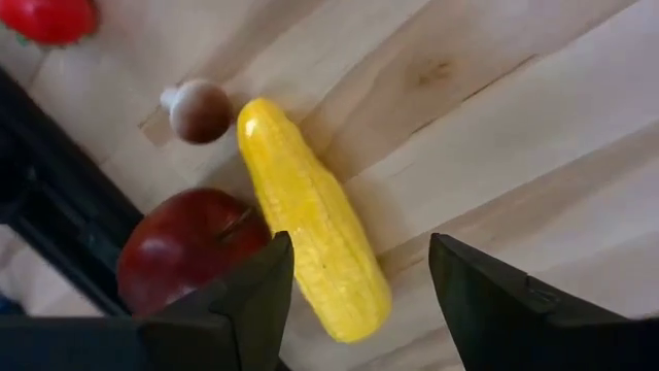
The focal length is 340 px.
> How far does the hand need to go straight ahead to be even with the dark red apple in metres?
0.030 m
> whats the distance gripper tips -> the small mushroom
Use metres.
0.096 m
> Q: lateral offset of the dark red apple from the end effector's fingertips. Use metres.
Left 0.073 m
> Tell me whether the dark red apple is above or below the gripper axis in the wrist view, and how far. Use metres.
Down 0.019 m
